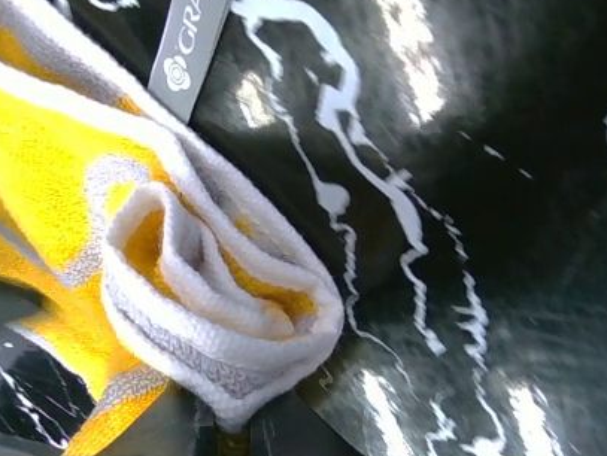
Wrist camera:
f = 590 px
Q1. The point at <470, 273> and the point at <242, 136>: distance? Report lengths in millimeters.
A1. 54

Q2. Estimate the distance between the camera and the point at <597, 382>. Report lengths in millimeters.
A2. 112

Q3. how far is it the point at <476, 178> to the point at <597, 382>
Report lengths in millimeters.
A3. 45

